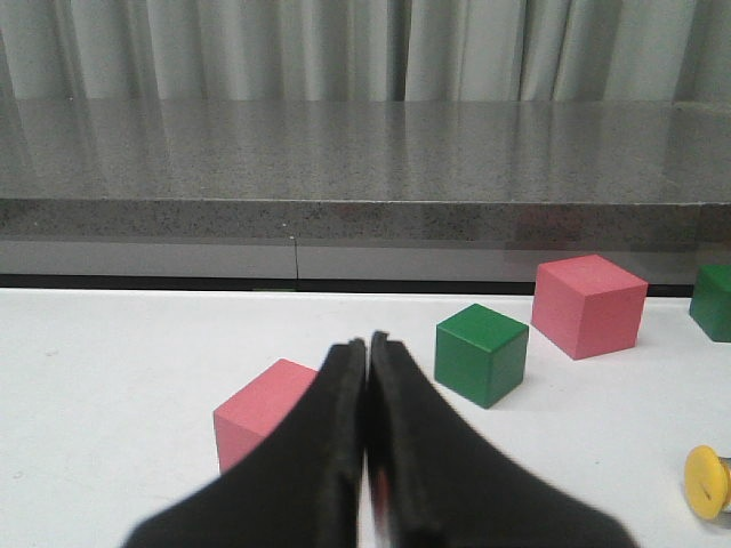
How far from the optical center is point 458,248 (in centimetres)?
53.7

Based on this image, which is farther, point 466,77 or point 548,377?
point 466,77

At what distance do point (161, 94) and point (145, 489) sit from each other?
95.0cm

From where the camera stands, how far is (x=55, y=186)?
0.570 metres

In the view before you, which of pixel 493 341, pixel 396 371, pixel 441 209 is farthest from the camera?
pixel 441 209

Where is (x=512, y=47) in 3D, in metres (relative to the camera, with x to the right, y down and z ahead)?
(0.265, -0.367, 1.026)

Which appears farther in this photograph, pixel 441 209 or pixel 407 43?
pixel 407 43

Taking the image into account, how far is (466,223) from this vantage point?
0.519 meters

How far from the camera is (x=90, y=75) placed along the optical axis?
3.681 ft

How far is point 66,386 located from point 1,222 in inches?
8.47

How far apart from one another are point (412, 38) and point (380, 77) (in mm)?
89

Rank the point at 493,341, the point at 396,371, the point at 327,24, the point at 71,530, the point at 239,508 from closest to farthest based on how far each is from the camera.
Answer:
the point at 239,508 < the point at 396,371 < the point at 71,530 < the point at 493,341 < the point at 327,24

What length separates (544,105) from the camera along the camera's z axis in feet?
3.290

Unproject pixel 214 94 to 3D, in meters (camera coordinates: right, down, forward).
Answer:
(-0.306, -0.310, 1.129)

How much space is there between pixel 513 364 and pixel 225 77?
0.896 metres

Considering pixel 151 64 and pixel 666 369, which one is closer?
pixel 666 369

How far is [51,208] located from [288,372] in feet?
1.101

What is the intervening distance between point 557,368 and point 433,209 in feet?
0.569

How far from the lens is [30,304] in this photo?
1.821 feet

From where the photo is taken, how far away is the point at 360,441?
0.314ft

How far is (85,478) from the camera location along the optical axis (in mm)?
347

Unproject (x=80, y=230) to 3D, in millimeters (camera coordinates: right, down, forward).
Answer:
(-277, -18, 548)

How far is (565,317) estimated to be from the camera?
0.447 meters
